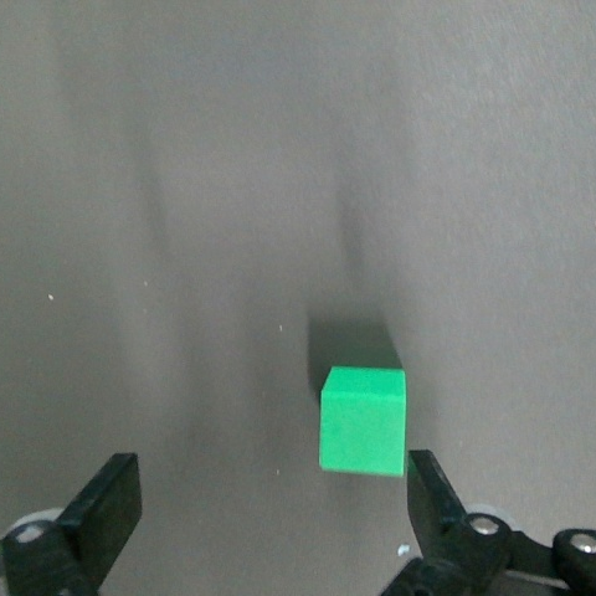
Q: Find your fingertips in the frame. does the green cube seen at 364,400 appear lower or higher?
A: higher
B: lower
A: A
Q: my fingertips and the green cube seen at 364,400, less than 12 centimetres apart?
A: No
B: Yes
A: B
